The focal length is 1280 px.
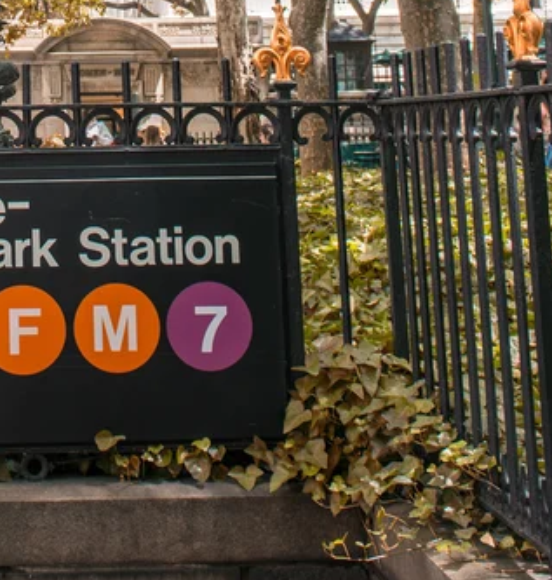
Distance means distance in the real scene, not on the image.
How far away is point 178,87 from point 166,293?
81 cm

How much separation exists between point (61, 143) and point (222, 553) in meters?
2.10

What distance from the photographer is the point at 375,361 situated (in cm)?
516

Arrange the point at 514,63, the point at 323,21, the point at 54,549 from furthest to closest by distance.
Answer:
the point at 323,21 > the point at 54,549 > the point at 514,63

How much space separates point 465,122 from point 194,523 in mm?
1791

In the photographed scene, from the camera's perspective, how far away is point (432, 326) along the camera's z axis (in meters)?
5.57

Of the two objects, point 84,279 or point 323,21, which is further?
point 323,21

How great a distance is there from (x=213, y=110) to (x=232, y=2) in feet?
49.0

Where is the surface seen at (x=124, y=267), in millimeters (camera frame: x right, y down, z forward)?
(-606, -91, 5131)

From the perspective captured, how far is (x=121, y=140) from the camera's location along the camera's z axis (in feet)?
17.3

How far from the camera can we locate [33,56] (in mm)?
39639

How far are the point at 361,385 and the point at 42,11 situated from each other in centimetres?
2385

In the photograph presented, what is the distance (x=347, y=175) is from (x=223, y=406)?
6.67 m

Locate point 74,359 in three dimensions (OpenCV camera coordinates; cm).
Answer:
(-81, 28, 508)

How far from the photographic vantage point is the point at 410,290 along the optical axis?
17.4ft

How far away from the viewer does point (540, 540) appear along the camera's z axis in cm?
400

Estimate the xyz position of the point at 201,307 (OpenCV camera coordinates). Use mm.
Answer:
(-301, 70, 5167)

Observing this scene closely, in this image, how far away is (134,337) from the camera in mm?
5104

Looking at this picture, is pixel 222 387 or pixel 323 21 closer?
pixel 222 387

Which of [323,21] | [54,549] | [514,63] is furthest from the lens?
[323,21]

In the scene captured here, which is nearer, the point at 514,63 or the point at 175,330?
the point at 514,63

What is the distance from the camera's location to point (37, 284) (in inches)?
200

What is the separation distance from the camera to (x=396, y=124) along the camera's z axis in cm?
536
